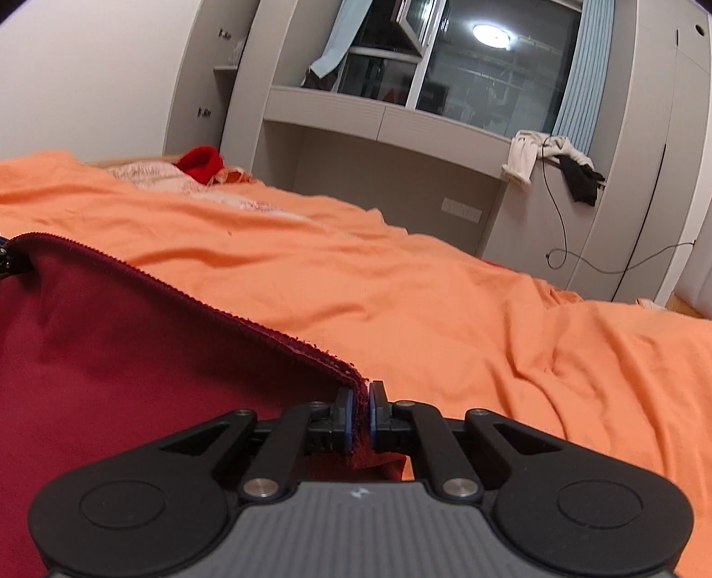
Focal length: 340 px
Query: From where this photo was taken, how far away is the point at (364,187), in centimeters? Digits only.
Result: 226.2
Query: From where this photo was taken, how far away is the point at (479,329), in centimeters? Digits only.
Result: 36.8
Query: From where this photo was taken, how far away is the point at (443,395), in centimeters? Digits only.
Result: 23.1
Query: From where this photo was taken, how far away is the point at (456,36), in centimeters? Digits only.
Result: 193.5
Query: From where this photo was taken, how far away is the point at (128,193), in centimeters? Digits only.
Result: 50.4
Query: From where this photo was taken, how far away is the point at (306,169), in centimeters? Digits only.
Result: 234.8
